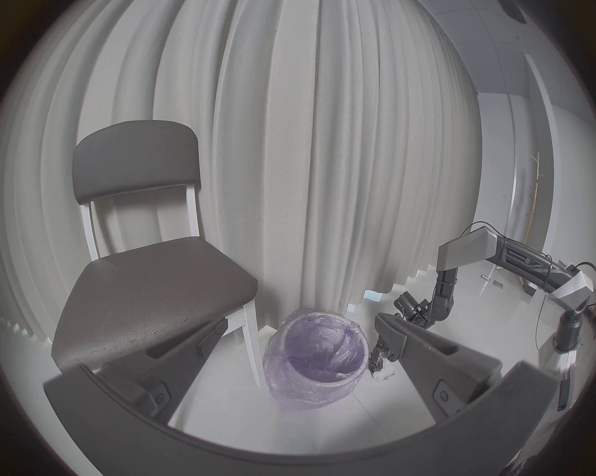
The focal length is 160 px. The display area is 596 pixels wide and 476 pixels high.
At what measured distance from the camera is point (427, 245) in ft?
3.360

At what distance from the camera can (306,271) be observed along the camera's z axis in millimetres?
604

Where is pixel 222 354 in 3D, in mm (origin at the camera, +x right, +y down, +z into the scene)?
(-285, 443, 500)

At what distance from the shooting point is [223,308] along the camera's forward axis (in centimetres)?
21.6

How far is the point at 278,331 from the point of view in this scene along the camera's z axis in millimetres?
391

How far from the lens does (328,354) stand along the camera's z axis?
1.319 feet

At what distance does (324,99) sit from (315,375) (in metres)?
0.738

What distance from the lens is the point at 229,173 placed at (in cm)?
35.7

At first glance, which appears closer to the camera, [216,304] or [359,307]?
[216,304]

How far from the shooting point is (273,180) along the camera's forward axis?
1.466 ft

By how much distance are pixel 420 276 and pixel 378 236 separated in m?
0.808

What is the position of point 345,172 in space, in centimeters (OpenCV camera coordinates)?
(14.9, -20.4, 46.0)

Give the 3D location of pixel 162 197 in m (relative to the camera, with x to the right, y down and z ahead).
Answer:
(-0.444, -0.139, 0.426)

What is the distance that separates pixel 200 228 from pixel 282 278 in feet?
1.091

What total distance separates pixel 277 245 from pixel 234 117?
1.248 feet

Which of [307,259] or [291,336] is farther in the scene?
[307,259]

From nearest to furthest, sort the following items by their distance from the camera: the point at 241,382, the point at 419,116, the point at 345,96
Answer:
the point at 345,96
the point at 241,382
the point at 419,116

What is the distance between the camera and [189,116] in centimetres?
36.4

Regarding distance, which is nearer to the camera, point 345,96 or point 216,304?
point 216,304

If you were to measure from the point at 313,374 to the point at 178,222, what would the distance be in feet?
1.981

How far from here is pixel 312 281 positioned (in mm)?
630

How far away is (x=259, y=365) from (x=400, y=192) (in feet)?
2.854

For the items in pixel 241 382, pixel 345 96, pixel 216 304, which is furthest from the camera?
pixel 241 382
